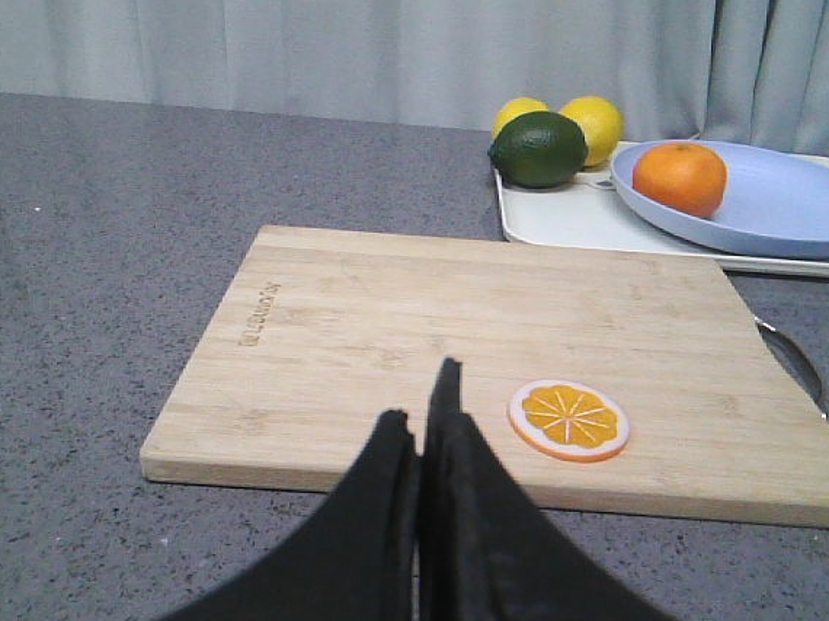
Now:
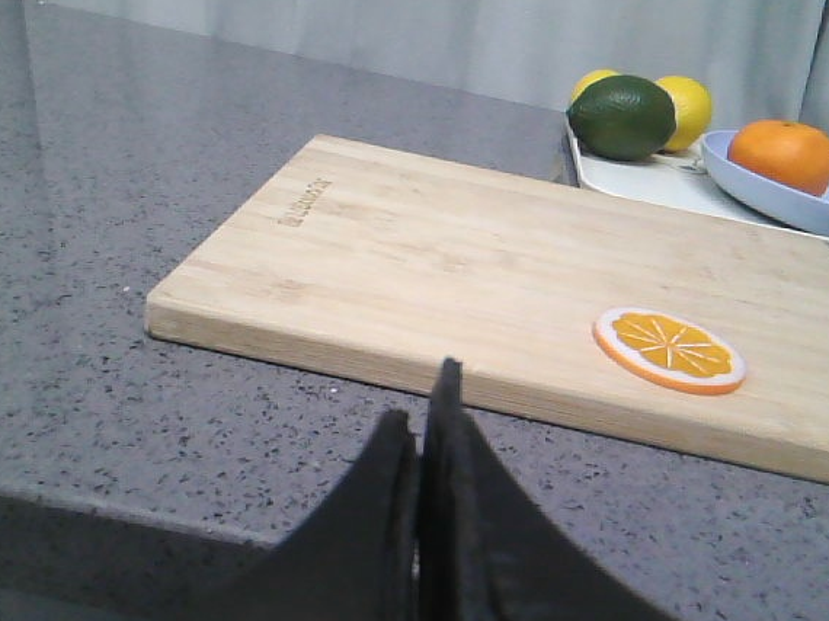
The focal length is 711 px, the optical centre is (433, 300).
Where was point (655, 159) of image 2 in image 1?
[576, 179]
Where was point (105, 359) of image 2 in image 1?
[115, 511]
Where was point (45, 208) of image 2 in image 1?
[38, 358]
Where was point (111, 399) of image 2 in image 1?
[126, 549]
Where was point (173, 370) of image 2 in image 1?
[171, 511]
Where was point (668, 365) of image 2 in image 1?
[566, 439]
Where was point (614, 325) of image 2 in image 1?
[524, 404]
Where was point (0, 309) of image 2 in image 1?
[22, 476]
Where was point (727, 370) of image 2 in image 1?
[614, 434]
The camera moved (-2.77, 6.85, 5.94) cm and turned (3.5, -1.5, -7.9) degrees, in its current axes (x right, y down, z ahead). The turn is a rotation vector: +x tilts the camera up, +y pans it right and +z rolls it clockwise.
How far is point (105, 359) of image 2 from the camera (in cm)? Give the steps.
Match in image 1: (115, 511)
Lens distortion: small
With the camera's turn undone = (115, 511) rotated by (-3.5, 1.5, 7.9) degrees = (102, 511)
Parallax in y = 511 - 359 = 152 px
Pixels from centre = 511 - 300 = 211 px
Depth = (focal length * move down - pixels from centre * move ahead) / parallax = (711 * 6.85 - 211 * 5.94) / 152 = (4870.35 - 1253.34) / 152 = 3617.01 / 152 = 23.8 cm
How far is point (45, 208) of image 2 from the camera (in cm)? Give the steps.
Match in image 1: (38, 358)
Lens distortion: small
With the camera's turn undone = (38, 358) rotated by (-3.5, 1.5, 7.9) degrees = (53, 347)
Parallax in y = 347 - 208 = 139 px
Pixels from centre = 347 - 300 = 47 px
Depth = (focal length * move down - pixels from centre * move ahead) / parallax = (711 * 6.85 - 47 * 5.94) / 139 = (4870.35 - 279.18) / 139 = 4591.17 / 139 = 33.0 cm
